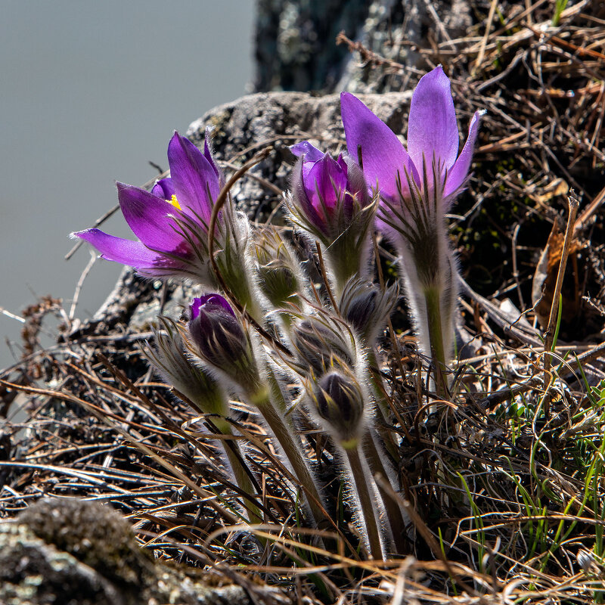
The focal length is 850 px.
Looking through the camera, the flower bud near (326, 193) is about 11 inches away.
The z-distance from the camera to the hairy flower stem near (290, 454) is 11 inches.
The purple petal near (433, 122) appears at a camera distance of 11 inches.
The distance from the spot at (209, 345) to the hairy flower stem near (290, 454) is 2 inches.
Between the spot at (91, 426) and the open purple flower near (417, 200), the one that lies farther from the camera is the spot at (91, 426).
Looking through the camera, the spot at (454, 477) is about 12 inches away.
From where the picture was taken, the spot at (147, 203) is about 11 inches away.
